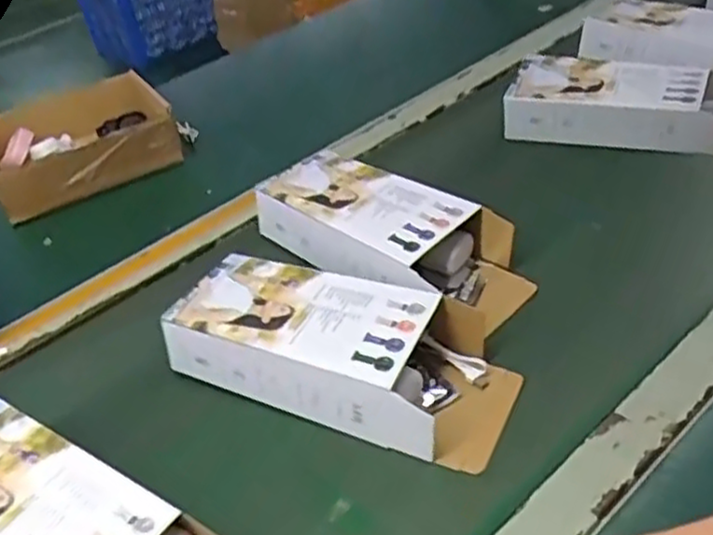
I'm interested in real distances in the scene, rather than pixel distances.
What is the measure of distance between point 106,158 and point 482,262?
43.8 cm

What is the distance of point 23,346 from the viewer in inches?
25.20

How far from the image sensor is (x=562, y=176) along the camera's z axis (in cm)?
81.3

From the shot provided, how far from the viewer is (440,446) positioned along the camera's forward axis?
0.496 metres

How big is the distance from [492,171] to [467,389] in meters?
0.367

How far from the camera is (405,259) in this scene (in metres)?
0.595

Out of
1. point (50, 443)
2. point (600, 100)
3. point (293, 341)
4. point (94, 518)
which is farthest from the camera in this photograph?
point (600, 100)

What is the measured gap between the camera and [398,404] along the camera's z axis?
0.487m

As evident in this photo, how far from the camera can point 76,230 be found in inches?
35.01

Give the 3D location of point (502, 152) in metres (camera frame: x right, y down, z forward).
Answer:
(0.160, -0.126, 0.820)

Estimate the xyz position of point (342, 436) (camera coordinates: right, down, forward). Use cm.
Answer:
(-1.0, 11.9, 52.5)

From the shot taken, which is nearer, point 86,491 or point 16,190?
point 86,491

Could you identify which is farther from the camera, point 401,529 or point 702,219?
point 702,219

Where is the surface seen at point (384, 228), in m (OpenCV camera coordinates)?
(0.023, -0.033, 0.626)

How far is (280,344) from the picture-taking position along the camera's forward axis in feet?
1.728

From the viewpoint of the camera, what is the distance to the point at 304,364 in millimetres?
513

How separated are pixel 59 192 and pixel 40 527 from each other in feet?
1.558

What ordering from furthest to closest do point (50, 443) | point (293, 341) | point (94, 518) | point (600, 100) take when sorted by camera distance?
point (600, 100)
point (293, 341)
point (50, 443)
point (94, 518)

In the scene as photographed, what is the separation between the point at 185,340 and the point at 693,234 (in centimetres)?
55.4

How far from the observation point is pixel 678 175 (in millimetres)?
756

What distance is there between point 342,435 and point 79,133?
0.628 meters

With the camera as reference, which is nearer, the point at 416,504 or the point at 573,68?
the point at 416,504

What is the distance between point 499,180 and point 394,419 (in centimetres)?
42.4
